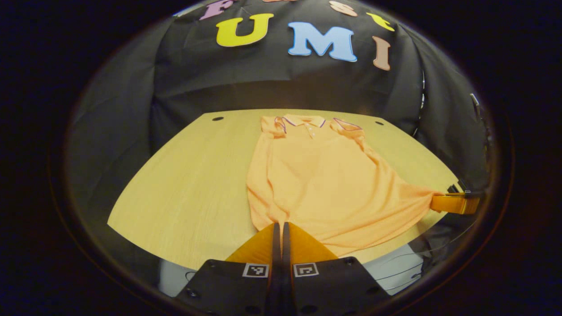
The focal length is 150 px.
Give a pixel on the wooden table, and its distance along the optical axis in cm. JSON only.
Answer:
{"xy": [186, 185], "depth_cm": 25.7}

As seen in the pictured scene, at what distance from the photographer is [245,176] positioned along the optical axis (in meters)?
0.289

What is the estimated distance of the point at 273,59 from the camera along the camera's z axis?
23.53 inches

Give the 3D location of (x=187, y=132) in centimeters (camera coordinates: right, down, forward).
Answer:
(-38.7, -12.2, 49.4)

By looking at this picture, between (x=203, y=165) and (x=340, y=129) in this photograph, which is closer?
(x=203, y=165)

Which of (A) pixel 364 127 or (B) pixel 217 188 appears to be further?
(A) pixel 364 127

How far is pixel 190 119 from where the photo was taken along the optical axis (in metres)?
0.788

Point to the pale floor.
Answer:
(392,270)

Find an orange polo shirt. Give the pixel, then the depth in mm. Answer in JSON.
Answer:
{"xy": [325, 181], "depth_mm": 279}

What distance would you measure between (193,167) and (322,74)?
2.572 ft

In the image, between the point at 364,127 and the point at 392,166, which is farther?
the point at 364,127

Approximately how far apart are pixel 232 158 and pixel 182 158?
16.3cm

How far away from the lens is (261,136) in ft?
1.433

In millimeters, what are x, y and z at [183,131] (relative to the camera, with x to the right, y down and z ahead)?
(-429, -139, 515)

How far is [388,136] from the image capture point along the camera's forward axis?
0.500 metres

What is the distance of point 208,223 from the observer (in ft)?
0.613

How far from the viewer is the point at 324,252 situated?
0.085 meters

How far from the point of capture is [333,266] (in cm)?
6.0

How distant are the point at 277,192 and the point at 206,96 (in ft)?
2.647

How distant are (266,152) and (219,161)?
0.397ft
